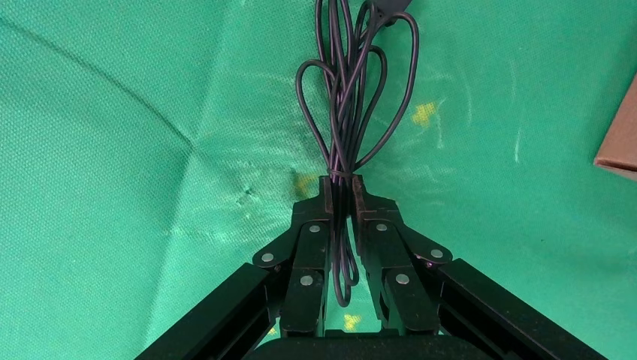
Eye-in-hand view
Tell me the distance from the viewpoint to the surface at (31, 88). (Unit: mm) -> About 142 millimetres
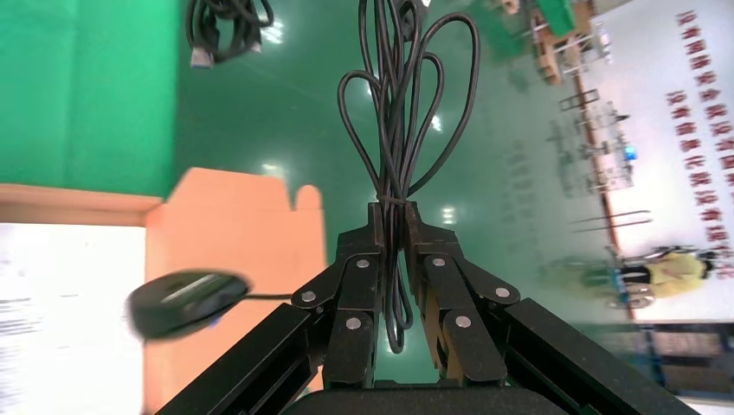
Tell me the distance from the viewpoint to the surface at (22, 221). (Unit: mm) -> About 390 millimetres
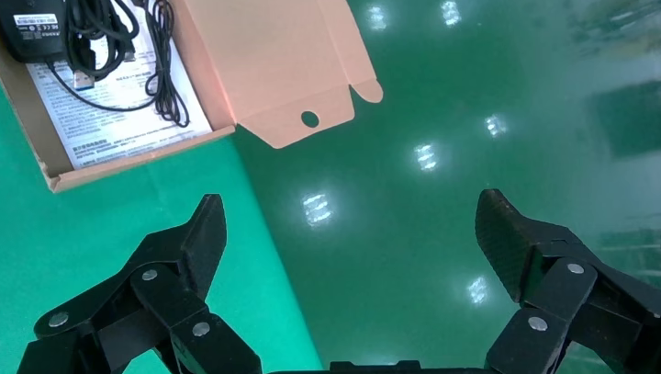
Tell me the distance from the viewpoint to the surface at (626, 372). (Unit: mm) -> About 96 millimetres
